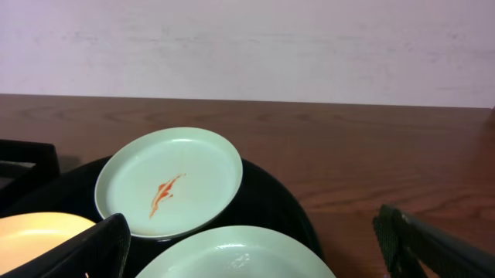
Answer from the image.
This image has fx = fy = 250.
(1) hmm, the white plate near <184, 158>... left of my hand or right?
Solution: The lateral correction needed for the white plate near <184, 158> is to the left.
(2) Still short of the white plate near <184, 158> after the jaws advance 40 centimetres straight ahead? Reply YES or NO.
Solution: NO.
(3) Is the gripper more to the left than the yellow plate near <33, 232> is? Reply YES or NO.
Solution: NO.
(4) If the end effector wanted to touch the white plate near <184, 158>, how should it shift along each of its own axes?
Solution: The hand-frame displacement from the fingertips to the white plate near <184, 158> is 0.089 metres to the left, 0.106 metres down and 0.244 metres forward.
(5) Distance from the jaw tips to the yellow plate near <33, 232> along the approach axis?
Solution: The along-axis distance from the fingertips to the yellow plate near <33, 232> works out to 0.124 metres.
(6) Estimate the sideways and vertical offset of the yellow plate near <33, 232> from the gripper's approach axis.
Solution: The sideways and vertical offset from the gripper's axis to the yellow plate near <33, 232> is 0.224 metres to the left and 0.128 metres down.
